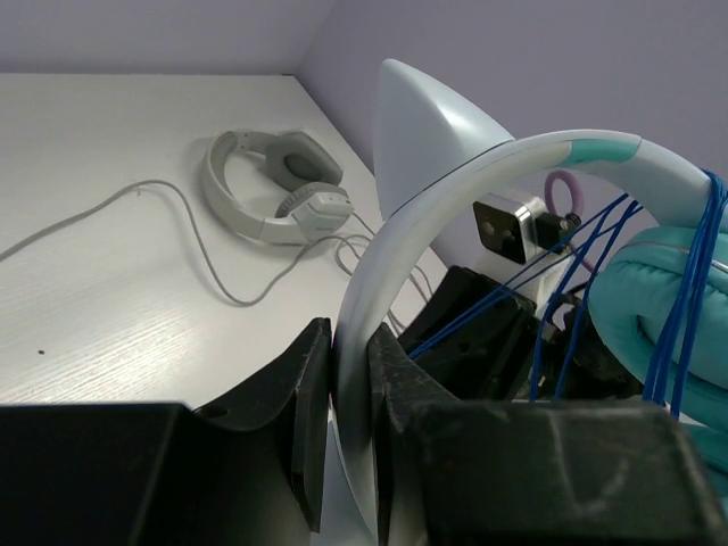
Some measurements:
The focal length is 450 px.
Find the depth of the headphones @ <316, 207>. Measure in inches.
about 22.7 inches
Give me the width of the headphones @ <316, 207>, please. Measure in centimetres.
about 18.0 centimetres
